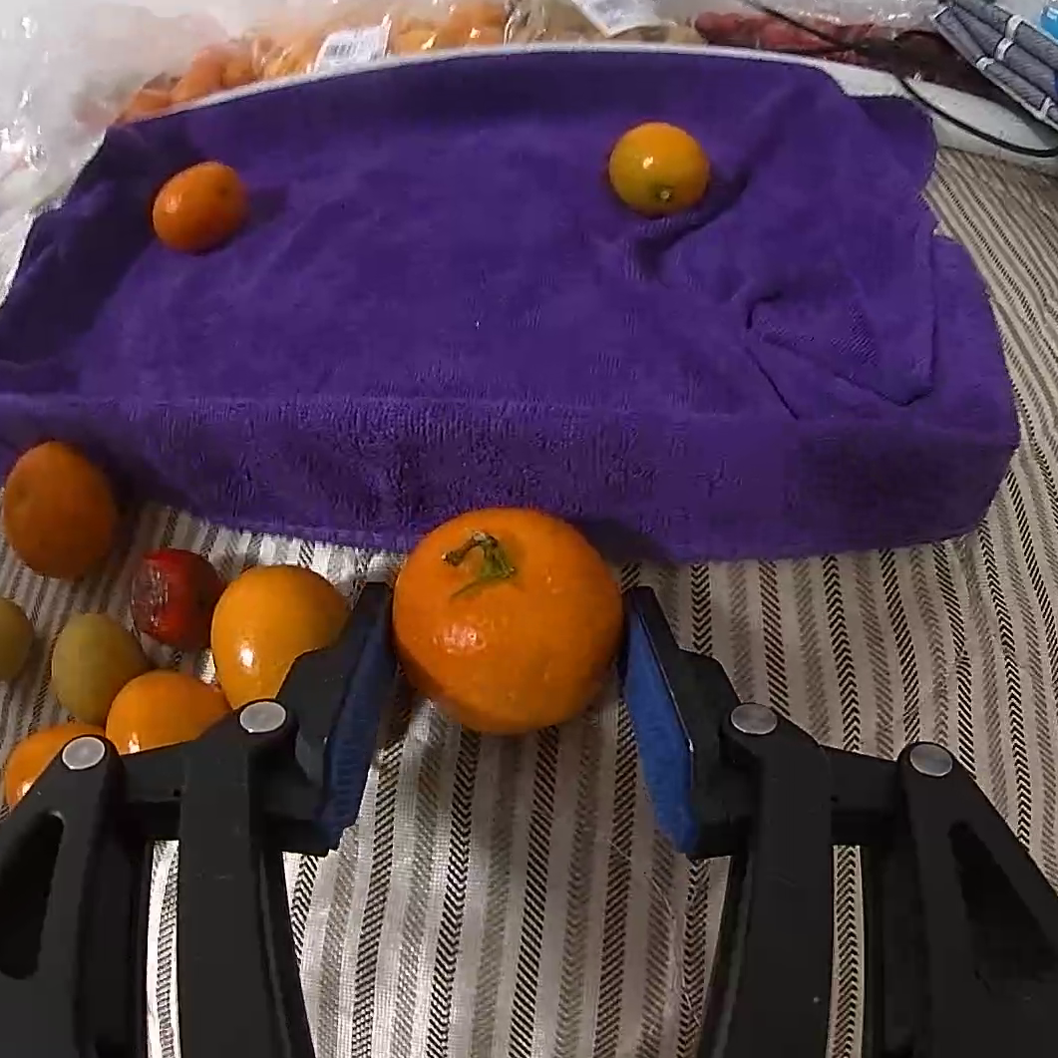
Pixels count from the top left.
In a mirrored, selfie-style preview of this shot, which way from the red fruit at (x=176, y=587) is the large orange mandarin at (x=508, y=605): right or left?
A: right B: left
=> B: left
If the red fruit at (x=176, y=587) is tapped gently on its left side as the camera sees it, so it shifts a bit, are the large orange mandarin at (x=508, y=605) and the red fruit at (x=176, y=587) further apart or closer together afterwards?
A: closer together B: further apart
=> A: closer together
